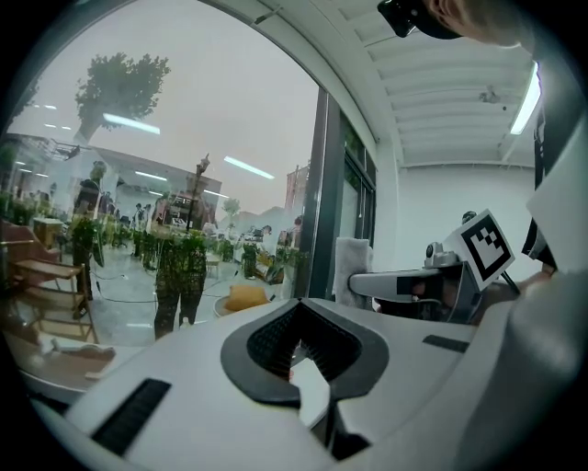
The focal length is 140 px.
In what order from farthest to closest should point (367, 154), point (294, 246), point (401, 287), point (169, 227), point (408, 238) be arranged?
point (408, 238) → point (367, 154) → point (294, 246) → point (169, 227) → point (401, 287)

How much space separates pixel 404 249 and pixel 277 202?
2.325 meters

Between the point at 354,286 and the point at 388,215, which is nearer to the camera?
the point at 354,286

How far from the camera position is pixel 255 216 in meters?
0.709

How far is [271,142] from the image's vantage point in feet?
2.599

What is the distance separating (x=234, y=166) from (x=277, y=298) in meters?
0.748

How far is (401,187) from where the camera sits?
2074mm

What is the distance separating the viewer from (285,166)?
0.857 metres

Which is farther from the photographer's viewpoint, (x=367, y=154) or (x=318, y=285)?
(x=367, y=154)

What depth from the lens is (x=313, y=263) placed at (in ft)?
2.587

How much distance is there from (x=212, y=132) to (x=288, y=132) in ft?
1.704

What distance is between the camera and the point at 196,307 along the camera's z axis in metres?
0.461

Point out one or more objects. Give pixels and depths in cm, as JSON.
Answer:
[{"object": "cloth", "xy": [353, 263], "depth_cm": 16.8}]

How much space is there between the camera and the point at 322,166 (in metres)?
0.865

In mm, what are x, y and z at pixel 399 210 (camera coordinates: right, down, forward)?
(1174, -252, 1342)

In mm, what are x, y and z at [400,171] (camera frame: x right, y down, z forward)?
(1940, -1128, 2082)

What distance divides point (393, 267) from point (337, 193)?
1.125 m

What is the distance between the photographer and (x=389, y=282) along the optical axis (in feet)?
0.417
